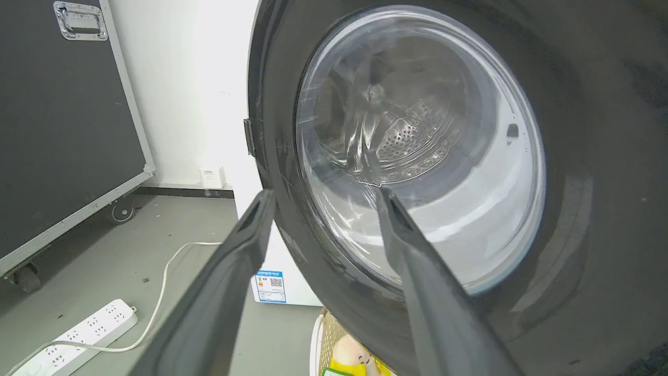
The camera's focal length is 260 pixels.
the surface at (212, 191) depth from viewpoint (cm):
119
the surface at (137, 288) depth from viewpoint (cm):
74
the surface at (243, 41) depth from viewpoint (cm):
38
